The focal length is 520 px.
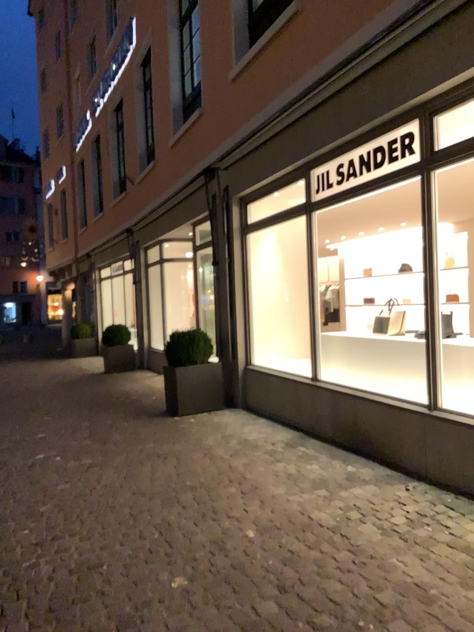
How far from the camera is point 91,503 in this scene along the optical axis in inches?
141

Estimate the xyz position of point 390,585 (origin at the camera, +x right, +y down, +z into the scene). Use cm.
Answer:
(68, 122, 232)

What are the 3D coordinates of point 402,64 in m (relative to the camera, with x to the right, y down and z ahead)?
(1.12, -1.64, 3.53)

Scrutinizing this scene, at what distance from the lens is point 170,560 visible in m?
2.68

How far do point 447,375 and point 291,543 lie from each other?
1.64m

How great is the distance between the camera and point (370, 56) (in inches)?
145

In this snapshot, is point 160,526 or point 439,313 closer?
point 160,526

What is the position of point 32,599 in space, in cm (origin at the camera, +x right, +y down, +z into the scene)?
(-94, 135, 243)

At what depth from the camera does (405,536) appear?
2.76m

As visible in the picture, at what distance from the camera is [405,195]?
426 cm

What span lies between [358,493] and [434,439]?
65 cm

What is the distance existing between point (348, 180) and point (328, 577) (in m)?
3.20

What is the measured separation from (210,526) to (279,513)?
0.43 m

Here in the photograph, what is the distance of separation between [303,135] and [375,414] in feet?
8.46

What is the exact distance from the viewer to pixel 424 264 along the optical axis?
3.60m

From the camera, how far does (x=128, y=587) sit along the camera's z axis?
96.9 inches

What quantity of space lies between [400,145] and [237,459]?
2.74 meters

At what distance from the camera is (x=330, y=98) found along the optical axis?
4.38 metres

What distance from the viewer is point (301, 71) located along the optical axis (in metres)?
4.75
